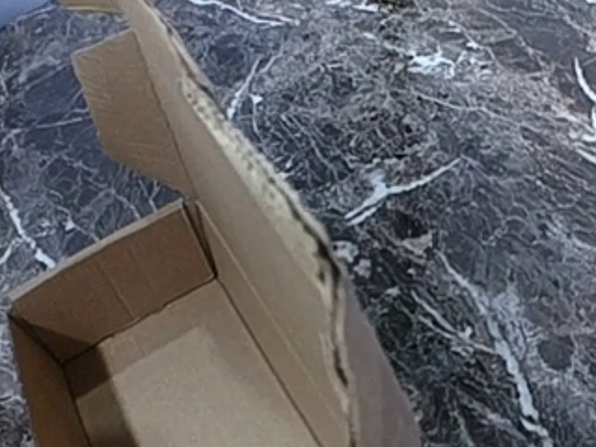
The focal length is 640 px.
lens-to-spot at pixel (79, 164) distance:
16 inches
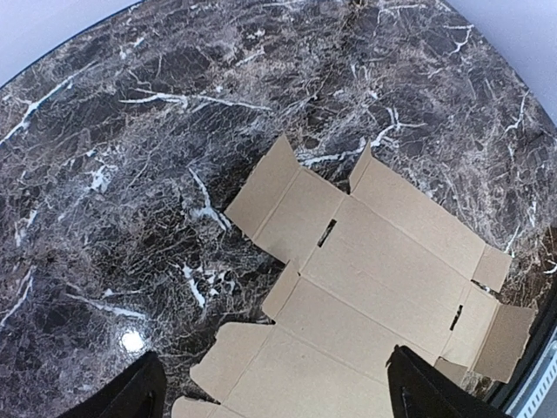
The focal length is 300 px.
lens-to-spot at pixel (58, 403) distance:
8 inches
